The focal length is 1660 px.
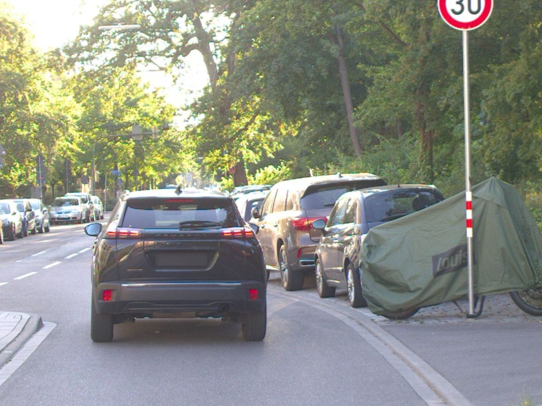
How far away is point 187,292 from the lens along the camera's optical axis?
51.7 feet

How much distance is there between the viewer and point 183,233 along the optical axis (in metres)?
15.9

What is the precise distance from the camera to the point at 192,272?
15761mm

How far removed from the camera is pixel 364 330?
18333mm

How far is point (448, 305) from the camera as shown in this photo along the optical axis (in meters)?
18.6

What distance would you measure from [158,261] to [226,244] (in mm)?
670

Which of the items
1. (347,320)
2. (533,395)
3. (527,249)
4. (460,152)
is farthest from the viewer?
(460,152)

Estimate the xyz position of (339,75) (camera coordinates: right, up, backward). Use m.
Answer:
(1.95, 3.59, -47.19)

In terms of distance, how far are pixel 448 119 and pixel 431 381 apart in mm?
20156

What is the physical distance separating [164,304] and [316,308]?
617cm

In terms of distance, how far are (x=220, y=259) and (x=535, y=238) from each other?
4.20 meters

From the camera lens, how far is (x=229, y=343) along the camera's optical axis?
16.9 m

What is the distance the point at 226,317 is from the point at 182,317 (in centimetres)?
43

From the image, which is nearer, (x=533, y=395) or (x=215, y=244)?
(x=533, y=395)

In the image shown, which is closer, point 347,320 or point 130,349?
point 130,349

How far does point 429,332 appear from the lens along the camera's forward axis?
1752 cm

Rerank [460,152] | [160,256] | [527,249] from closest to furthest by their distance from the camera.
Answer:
1. [160,256]
2. [527,249]
3. [460,152]

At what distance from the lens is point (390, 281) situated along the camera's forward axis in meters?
18.9

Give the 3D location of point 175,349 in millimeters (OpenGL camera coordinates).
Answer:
(-940, -1428, -16310)

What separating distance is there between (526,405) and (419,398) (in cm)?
117

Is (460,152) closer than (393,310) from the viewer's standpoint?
No

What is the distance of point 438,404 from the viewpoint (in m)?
12.3

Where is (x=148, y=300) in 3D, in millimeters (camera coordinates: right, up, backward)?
(-1164, -925, -15821)
